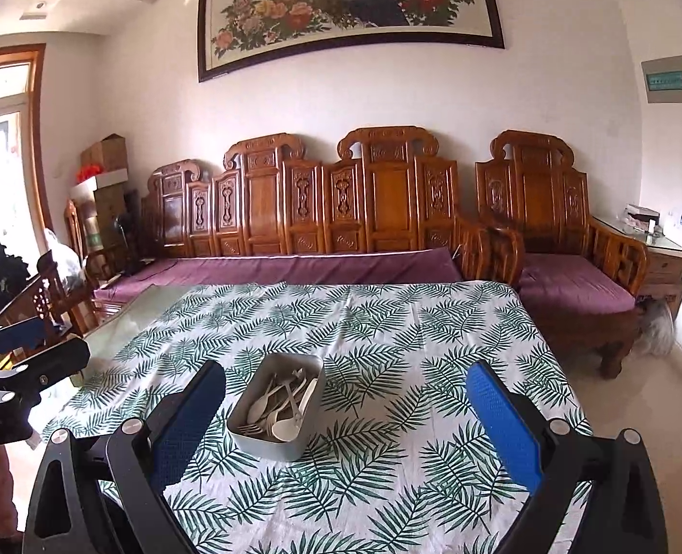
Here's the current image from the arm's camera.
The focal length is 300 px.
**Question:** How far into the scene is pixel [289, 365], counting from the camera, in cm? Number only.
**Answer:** 57.1

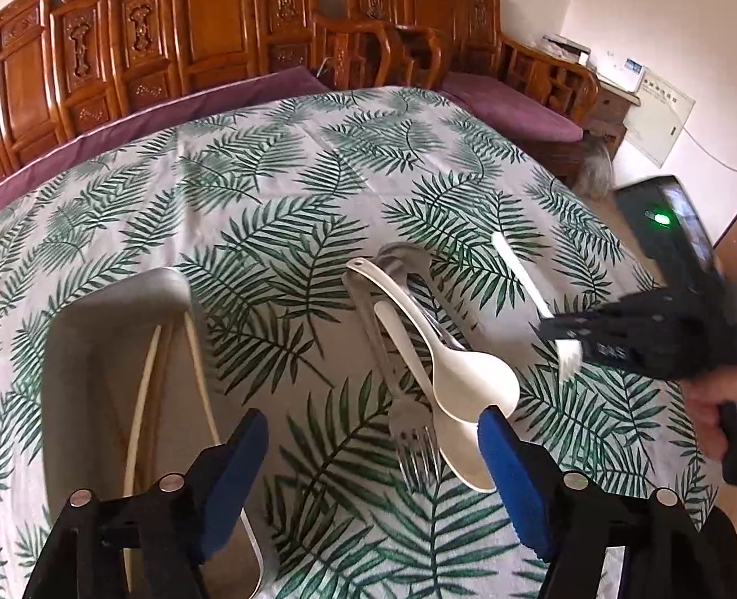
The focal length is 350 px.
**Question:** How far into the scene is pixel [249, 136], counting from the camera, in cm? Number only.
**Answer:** 43.6

